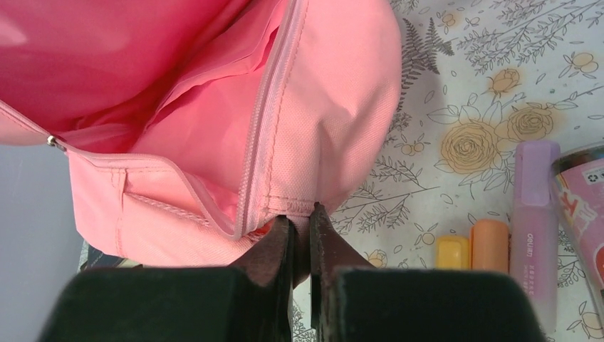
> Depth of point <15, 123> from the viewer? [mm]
Around 180 mm
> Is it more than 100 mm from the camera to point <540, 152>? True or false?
True
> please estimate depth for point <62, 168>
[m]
Around 0.707 m
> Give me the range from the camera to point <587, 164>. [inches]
Around 6.2 in
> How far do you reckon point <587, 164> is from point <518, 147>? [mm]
Around 51 mm
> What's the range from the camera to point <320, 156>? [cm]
Around 13.3 cm
